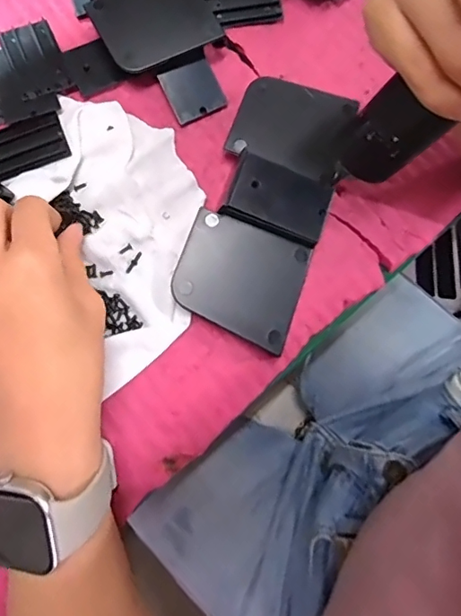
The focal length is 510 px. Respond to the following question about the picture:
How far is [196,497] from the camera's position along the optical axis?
53.9 centimetres

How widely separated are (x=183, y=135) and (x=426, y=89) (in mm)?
167

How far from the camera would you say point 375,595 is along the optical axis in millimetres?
334

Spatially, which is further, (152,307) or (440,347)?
(440,347)

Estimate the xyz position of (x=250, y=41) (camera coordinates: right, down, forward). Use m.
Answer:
(0.015, -0.184, 0.325)

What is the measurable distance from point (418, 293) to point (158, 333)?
0.38 meters

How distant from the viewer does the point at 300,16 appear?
331 mm

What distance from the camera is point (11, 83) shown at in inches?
11.26

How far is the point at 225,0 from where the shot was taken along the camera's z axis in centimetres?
32.0

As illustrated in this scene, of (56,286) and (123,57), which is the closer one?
(56,286)

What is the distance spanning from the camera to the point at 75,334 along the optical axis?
0.23 m

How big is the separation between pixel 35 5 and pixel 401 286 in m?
0.46

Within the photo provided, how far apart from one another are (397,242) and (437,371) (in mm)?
256

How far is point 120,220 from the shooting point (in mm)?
301

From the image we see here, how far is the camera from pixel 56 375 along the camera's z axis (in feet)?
0.74

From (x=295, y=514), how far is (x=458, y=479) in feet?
0.73

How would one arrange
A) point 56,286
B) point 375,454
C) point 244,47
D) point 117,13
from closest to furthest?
point 56,286
point 117,13
point 244,47
point 375,454

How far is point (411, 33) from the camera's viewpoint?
0.595 ft

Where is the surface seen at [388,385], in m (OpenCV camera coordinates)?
(0.148, 0.067, 0.541)

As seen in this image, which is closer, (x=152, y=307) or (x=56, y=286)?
(x=56, y=286)

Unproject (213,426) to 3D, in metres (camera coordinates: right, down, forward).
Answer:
(-0.012, 0.063, 0.309)

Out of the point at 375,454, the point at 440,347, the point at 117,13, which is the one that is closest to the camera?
the point at 117,13
